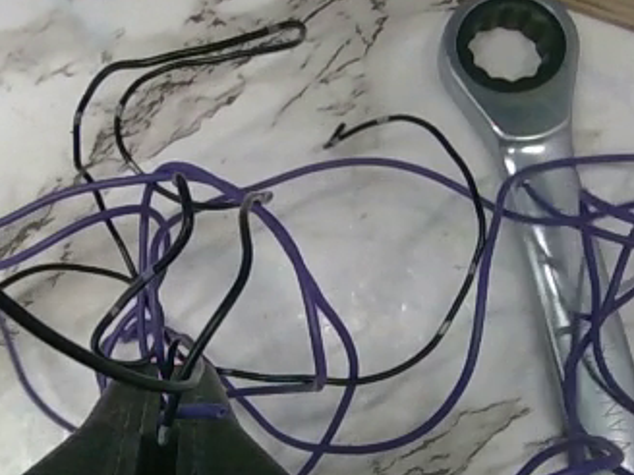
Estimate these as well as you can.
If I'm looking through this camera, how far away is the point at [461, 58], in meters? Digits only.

0.198

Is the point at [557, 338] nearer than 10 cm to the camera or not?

no

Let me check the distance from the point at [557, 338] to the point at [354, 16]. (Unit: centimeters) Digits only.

9.8

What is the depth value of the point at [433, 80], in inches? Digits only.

8.1

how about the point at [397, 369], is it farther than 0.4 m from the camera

no

